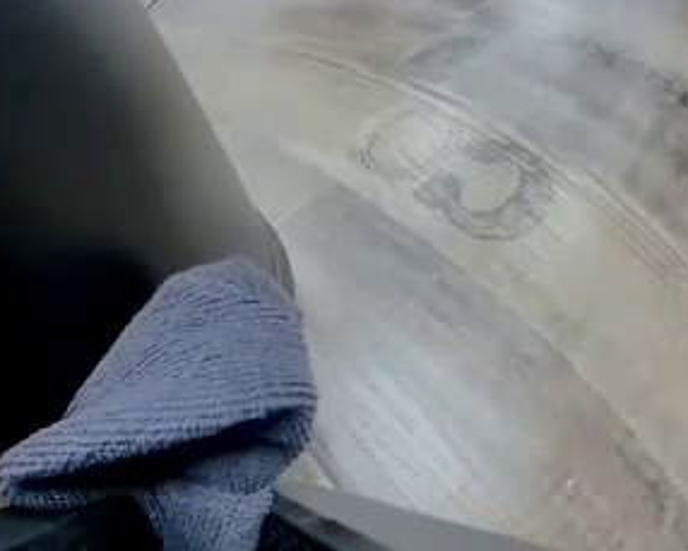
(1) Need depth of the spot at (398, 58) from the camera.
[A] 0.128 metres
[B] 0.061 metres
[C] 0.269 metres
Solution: [C]
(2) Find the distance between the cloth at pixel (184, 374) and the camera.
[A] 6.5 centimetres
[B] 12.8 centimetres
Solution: [A]
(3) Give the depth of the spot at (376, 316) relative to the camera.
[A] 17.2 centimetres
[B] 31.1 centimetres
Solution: [A]
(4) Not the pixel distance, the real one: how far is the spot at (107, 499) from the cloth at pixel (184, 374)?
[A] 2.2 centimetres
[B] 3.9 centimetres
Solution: [B]
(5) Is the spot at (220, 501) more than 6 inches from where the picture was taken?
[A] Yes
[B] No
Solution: [B]
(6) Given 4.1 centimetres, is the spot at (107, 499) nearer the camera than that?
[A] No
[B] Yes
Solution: [A]
